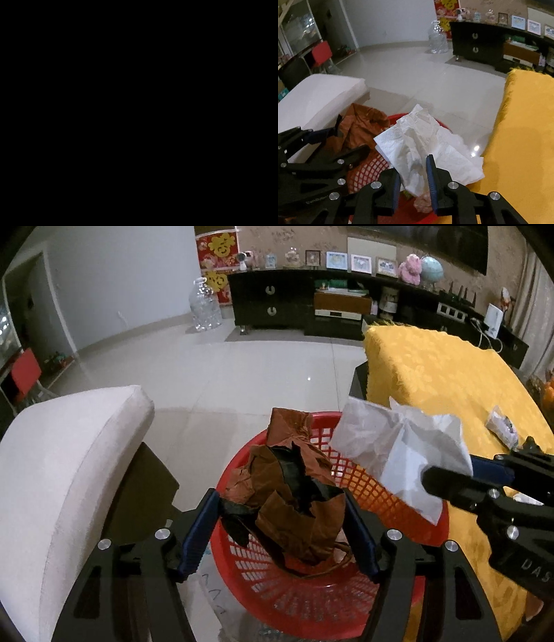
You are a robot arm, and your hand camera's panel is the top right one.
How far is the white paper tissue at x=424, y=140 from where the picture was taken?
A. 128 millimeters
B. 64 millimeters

A

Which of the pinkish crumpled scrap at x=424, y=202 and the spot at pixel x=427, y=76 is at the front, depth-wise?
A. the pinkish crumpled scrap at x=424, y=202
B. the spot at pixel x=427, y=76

A

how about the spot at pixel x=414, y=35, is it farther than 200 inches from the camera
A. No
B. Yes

A

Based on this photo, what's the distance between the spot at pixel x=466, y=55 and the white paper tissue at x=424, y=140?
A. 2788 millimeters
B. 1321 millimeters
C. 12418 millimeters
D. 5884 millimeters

B

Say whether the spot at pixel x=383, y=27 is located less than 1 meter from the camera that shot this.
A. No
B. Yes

A

